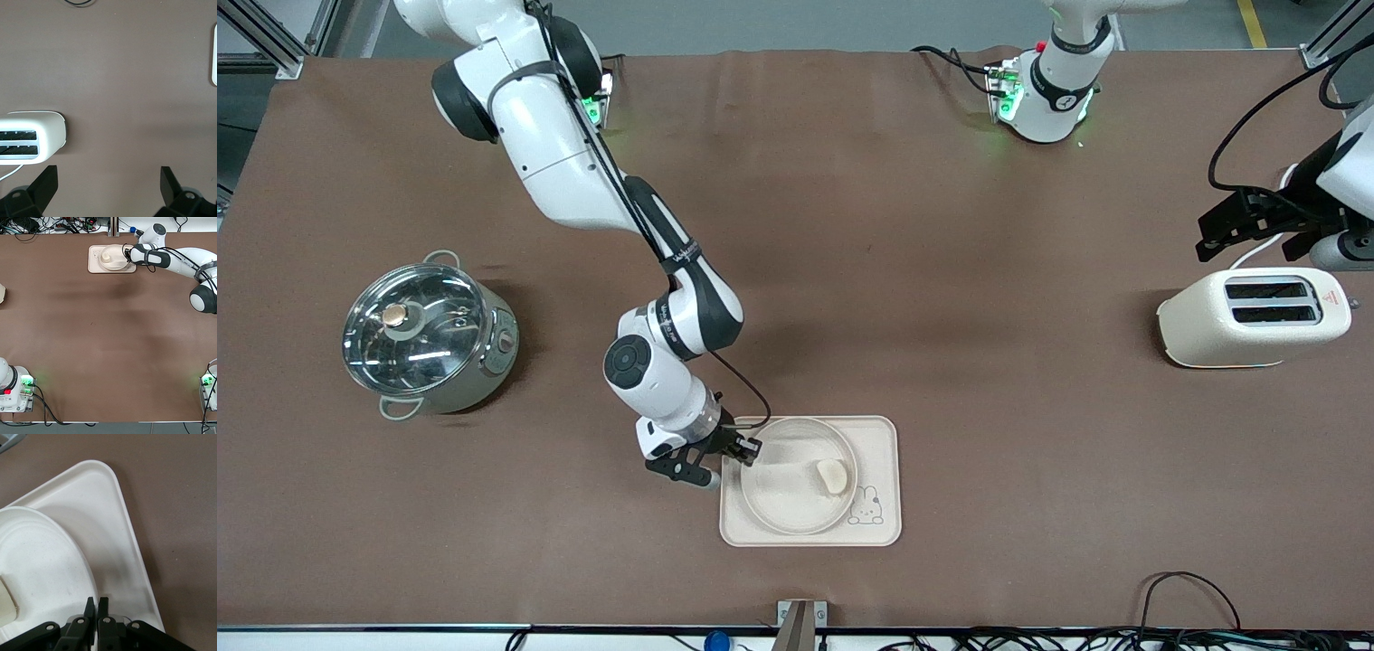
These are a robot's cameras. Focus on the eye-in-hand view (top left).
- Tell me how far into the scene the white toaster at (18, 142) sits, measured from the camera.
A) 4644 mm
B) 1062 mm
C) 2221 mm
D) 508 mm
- D)
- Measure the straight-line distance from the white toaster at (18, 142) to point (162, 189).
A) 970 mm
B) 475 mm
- B)
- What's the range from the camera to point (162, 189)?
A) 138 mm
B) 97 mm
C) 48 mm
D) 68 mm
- A)
